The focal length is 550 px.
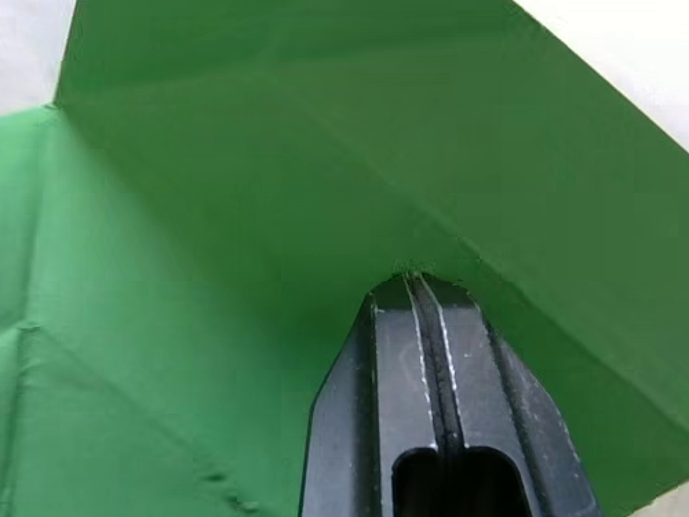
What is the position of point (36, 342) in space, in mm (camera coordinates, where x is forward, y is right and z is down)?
(96, -53, 15)

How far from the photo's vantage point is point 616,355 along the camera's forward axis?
95 mm

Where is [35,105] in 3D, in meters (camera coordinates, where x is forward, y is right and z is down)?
(0.120, -0.067, -0.033)

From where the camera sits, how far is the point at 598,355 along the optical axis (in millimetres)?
96

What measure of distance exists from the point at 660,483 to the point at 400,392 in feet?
0.224

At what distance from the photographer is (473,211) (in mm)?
96

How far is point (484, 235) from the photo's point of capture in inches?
3.81

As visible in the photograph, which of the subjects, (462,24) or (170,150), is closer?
(462,24)

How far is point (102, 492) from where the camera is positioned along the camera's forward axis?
86 mm

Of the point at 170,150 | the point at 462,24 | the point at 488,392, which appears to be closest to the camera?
the point at 488,392

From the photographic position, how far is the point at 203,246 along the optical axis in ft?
0.357

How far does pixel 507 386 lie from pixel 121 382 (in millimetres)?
66

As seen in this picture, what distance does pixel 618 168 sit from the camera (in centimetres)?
9.1

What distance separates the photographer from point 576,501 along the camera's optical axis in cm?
5.6

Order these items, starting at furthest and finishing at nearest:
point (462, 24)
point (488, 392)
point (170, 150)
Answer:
point (170, 150)
point (462, 24)
point (488, 392)

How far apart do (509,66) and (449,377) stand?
0.177 feet

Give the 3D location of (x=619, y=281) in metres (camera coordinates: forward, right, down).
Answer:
(0.093, 0.048, 0.004)

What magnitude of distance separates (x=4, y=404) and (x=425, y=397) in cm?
6.8

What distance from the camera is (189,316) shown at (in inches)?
4.14

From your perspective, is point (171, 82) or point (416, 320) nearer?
point (416, 320)

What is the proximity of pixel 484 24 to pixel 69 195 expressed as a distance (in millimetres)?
84

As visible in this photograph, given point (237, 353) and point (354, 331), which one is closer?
point (354, 331)

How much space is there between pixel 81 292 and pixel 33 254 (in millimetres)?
12
